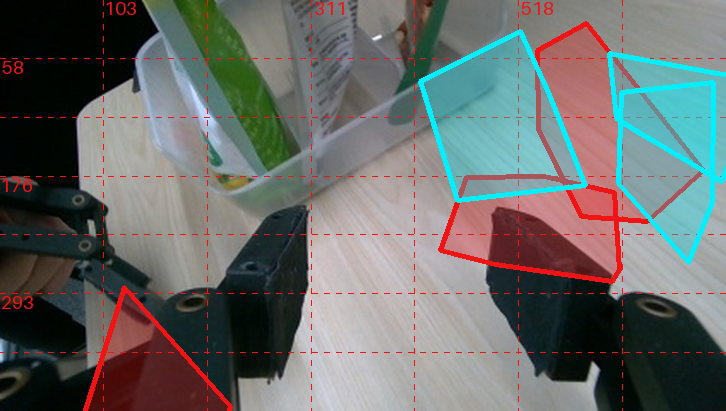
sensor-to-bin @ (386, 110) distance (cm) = 23.6
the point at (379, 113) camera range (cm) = 23.4
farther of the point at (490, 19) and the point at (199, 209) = point at (199, 209)
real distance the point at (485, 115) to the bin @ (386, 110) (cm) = 8.5
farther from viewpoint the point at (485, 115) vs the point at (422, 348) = point at (485, 115)
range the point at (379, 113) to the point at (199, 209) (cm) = 16.8
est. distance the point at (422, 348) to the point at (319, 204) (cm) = 12.3
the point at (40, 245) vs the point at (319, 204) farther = point at (319, 204)
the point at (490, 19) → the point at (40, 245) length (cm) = 29.2
